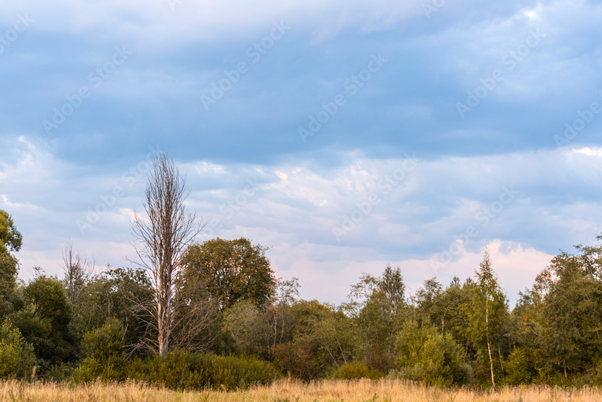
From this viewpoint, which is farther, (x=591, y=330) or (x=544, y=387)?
(x=591, y=330)

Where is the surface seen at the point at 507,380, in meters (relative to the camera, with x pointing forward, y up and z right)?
(31.57, -12.05, 13.85)

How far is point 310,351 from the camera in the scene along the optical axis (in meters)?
30.0

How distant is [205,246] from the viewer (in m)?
40.5

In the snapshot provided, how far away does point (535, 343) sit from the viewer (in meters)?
32.6

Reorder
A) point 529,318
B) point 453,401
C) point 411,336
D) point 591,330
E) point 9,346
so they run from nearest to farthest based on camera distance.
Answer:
point 453,401, point 9,346, point 411,336, point 591,330, point 529,318

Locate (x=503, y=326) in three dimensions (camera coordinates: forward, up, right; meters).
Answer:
(33.05, -8.85, 14.12)

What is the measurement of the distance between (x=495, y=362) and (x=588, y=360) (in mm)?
5595

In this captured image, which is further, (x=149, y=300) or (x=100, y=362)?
(x=149, y=300)

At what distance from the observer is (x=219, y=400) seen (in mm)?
9667

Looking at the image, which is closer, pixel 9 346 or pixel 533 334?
pixel 9 346

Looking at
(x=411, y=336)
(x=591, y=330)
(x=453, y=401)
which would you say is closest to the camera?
(x=453, y=401)

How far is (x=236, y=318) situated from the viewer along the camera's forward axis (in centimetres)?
3067

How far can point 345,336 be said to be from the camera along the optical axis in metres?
31.8

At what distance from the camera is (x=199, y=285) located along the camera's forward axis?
1017 inches

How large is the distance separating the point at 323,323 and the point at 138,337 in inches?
522

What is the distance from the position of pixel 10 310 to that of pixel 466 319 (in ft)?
104

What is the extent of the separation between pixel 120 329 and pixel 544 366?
2686 cm

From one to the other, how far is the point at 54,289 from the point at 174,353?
31.9ft

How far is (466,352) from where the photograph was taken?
38.7 meters

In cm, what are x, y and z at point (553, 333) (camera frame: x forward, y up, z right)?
(3015, -850, 1603)

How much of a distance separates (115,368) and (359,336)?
1683 cm

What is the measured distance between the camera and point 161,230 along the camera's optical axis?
2055cm
